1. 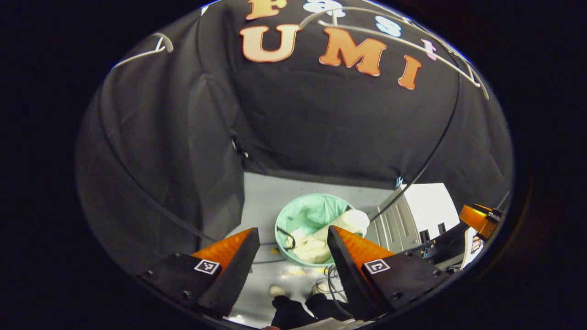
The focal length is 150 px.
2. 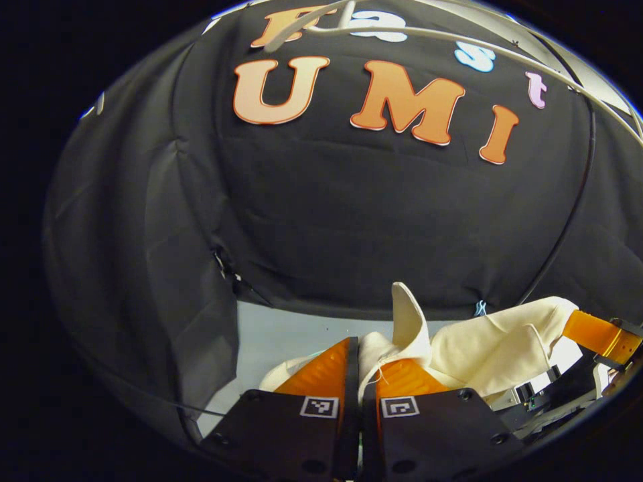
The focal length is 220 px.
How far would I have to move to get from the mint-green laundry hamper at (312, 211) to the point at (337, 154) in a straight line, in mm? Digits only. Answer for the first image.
561

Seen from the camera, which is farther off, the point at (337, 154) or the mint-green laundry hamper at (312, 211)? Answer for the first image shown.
point at (337, 154)

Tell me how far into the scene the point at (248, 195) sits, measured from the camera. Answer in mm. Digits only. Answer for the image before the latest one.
1249

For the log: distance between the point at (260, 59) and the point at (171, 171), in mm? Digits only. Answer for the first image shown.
836

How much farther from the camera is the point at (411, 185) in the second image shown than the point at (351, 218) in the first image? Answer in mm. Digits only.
103

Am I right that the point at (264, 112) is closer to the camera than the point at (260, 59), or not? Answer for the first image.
no

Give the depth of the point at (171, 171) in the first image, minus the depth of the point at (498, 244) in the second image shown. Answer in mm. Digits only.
-252

